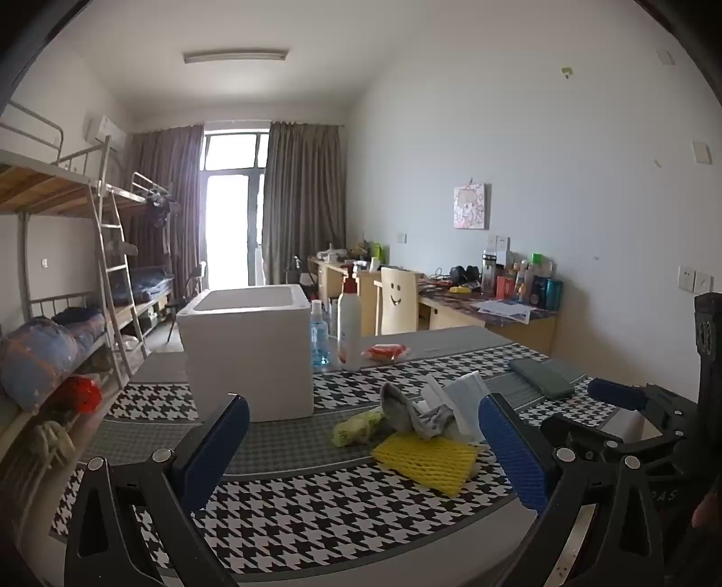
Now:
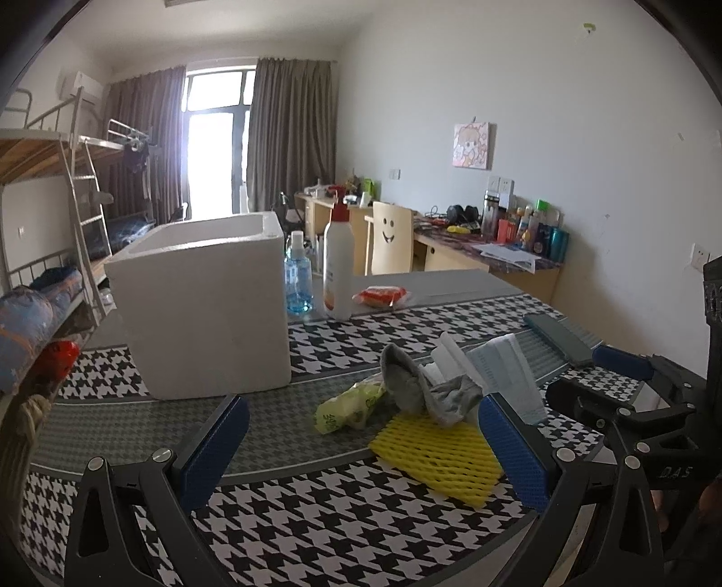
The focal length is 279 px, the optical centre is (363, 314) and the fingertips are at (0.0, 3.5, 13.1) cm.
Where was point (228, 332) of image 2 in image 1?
[267, 373]
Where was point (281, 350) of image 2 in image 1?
[306, 390]
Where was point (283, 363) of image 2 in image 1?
[307, 400]
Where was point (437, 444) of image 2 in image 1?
[421, 451]
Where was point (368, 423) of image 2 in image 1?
[371, 439]
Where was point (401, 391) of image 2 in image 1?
[395, 415]
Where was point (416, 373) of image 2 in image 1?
[405, 402]
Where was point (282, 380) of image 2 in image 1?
[306, 412]
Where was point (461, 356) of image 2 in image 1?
[440, 391]
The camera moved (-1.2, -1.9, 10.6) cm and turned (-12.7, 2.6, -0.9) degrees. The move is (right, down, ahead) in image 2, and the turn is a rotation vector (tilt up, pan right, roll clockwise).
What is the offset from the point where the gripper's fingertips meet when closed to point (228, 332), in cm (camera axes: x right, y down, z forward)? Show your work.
In image 1: (267, 373)
Lens distortion: too large to triangulate
Depth by eye ≈ 23.2 cm
Right of the camera ≈ -12.3 cm
Down from the camera ≈ 1.6 cm
Offset = (right, down, depth) - fingertips = (-12.3, 1.6, 23.2) - (0.0, 3.5, 13.1) = (-12.3, -1.9, 10.1) cm
Is that point where the fingertips would close? no
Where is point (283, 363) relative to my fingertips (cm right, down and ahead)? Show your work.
In image 1: (307, 400)
Lens distortion: too large to triangulate
Depth by eye ≈ 27.1 cm
Right of the camera ≈ -8.1 cm
Down from the camera ≈ 5.0 cm
Offset = (right, down, depth) - fingertips = (-8.1, 5.0, 27.1) - (0.0, 3.5, 13.1) = (-8.1, 1.5, 14.0) cm
Is that point where the fingertips would close? no
